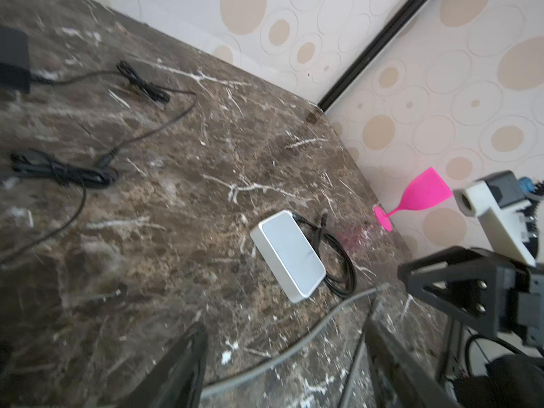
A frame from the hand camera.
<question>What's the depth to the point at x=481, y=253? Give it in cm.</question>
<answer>About 22.9 cm.</answer>
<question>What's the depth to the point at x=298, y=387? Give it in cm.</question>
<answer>About 23.5 cm.</answer>
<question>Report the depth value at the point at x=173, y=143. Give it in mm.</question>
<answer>About 303 mm.</answer>
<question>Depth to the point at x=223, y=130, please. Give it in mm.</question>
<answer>About 382 mm.</answer>
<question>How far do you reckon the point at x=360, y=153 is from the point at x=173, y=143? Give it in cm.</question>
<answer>About 65.4 cm.</answer>
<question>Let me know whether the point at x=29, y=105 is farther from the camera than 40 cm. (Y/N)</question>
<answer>N.</answer>
